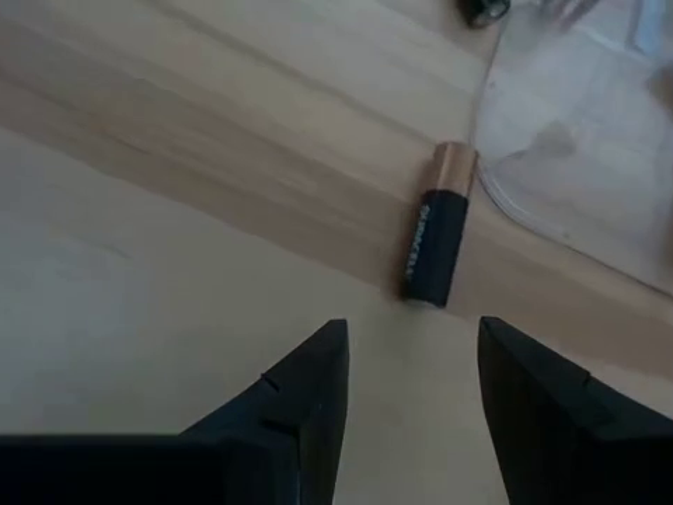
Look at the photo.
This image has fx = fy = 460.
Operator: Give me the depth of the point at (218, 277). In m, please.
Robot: ~0.124 m
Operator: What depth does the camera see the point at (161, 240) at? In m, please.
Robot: ~0.123 m
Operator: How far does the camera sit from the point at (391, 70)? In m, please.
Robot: ~0.147 m
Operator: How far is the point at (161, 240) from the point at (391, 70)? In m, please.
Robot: ~0.088 m
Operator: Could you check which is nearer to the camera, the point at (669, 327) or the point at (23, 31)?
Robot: the point at (23, 31)
